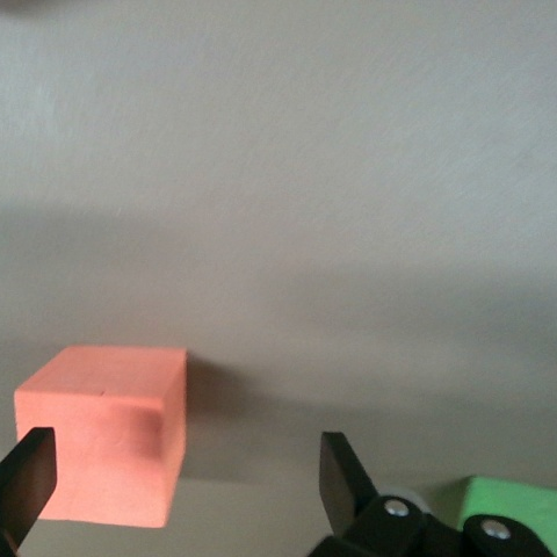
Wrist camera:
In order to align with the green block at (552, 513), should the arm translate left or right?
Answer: right
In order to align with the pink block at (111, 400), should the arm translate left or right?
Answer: left
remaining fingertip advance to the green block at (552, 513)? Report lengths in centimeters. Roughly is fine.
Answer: approximately 5cm
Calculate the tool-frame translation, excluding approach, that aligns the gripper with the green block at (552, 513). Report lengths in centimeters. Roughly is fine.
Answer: 18cm to the right; 6cm down
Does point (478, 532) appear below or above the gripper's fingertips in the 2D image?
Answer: below
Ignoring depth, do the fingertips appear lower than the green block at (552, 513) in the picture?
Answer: no
